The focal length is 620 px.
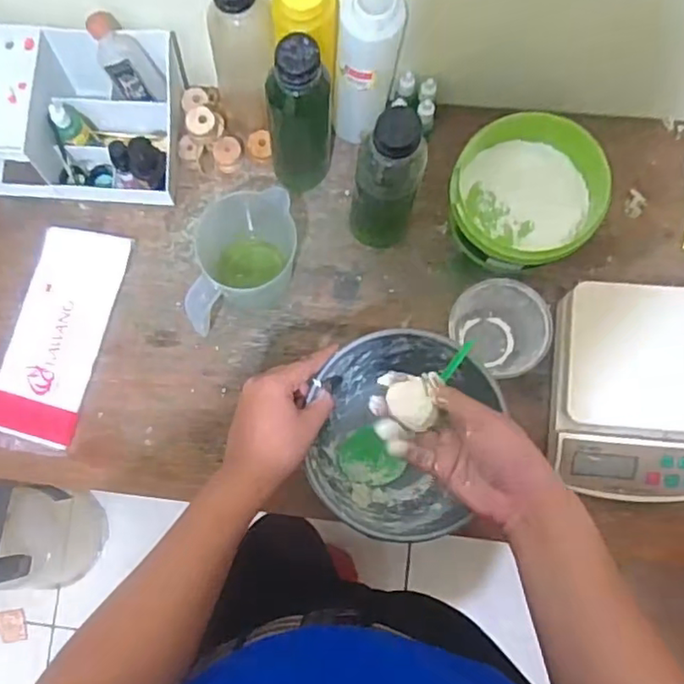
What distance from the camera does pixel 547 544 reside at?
47.3 cm

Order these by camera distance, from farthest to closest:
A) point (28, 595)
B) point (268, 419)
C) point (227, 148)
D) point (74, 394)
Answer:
point (28, 595)
point (227, 148)
point (74, 394)
point (268, 419)

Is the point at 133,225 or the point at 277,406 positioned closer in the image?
the point at 277,406

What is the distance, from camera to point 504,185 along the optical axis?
2.485ft

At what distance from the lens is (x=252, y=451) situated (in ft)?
1.704

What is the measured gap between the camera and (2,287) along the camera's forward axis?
70.8 centimetres

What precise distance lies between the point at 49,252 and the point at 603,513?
0.706 m

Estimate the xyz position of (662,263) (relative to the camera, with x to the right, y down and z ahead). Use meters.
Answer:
(0.350, -0.077, 0.758)

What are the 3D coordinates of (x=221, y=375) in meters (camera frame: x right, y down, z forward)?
(-0.141, 0.042, 0.698)

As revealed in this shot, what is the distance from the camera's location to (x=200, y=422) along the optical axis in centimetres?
68.5

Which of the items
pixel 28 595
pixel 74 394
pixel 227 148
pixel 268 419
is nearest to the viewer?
pixel 268 419

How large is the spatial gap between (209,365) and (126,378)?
3.85 inches

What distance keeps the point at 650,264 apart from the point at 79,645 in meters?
0.704

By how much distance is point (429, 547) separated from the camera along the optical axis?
131.7 centimetres

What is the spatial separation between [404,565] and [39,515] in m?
0.789

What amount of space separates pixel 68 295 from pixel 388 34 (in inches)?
16.77

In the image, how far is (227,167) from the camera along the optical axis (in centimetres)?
75.5

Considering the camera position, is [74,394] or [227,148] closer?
[74,394]

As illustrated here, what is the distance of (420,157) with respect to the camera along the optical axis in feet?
2.025

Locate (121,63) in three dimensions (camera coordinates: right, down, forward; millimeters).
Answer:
(-240, -291, 692)

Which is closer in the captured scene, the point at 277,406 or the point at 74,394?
the point at 277,406

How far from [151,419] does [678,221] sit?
0.630 meters

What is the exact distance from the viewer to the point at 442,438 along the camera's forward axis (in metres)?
0.555
